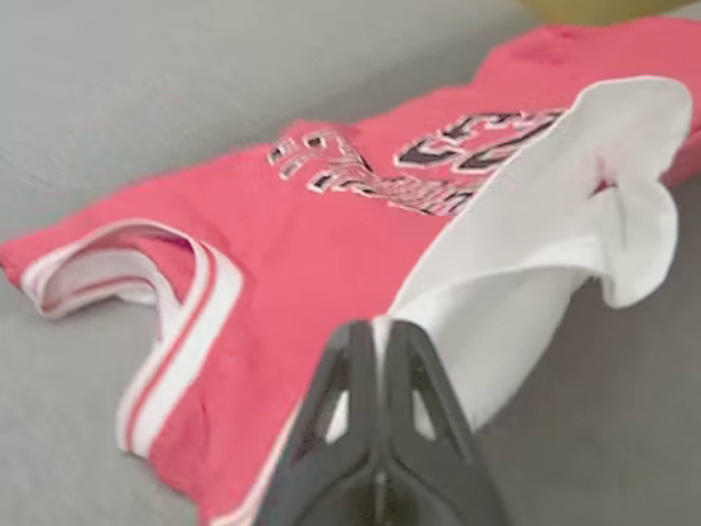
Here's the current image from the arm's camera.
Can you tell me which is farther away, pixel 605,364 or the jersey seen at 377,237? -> jersey seen at 377,237
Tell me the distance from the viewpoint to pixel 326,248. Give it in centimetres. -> 29.1
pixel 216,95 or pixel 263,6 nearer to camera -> pixel 216,95
